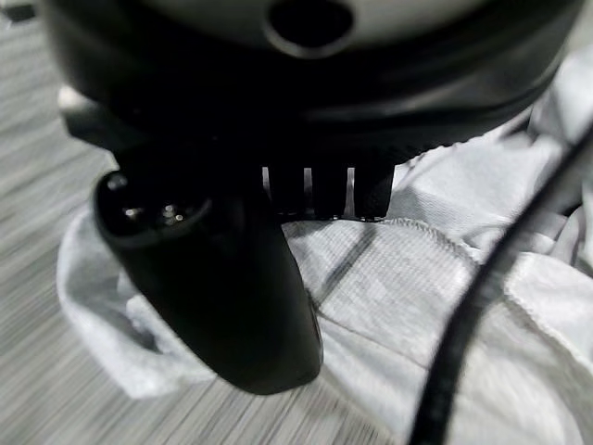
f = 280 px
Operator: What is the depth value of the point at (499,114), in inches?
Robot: about 2.4 in
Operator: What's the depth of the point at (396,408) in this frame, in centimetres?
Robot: about 13.1 cm
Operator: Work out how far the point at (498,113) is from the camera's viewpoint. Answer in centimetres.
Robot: about 6.1 cm
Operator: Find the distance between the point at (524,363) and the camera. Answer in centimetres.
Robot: about 12.2 cm
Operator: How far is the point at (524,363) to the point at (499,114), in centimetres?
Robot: about 11.8 cm
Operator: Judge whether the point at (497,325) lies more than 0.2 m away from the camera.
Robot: nope
